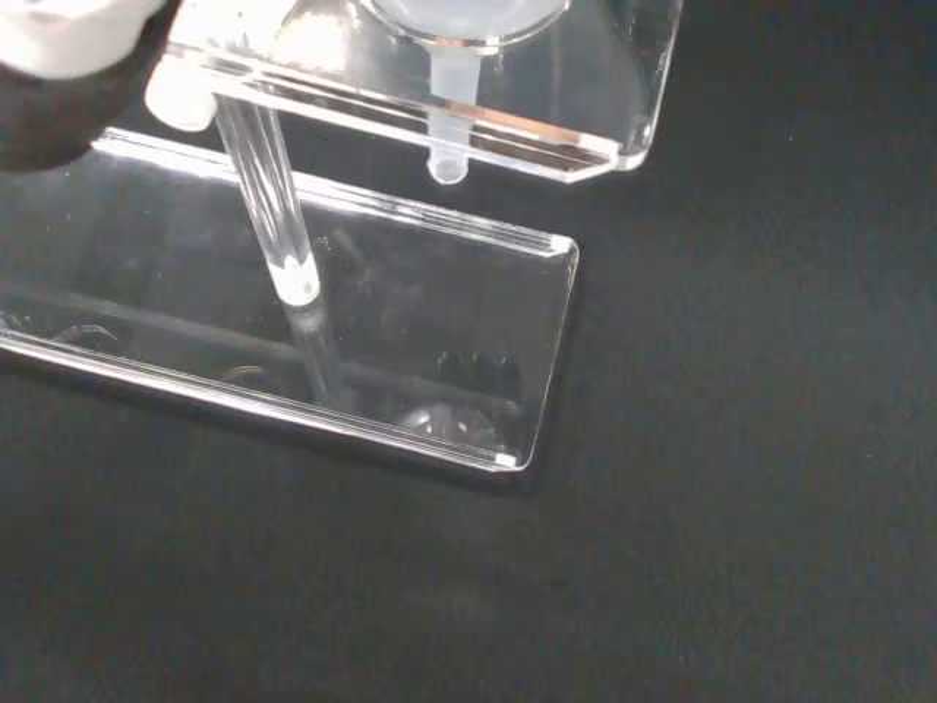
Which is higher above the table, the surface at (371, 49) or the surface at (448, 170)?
the surface at (371, 49)

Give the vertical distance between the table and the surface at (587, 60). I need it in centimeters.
about 18 cm

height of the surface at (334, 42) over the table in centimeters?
about 18 cm

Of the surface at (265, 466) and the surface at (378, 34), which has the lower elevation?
the surface at (265, 466)

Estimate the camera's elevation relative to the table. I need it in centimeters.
about 31 cm

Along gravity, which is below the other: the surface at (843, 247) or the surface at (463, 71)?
the surface at (843, 247)

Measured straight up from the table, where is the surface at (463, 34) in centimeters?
about 18 cm

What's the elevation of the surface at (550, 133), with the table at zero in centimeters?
about 17 cm

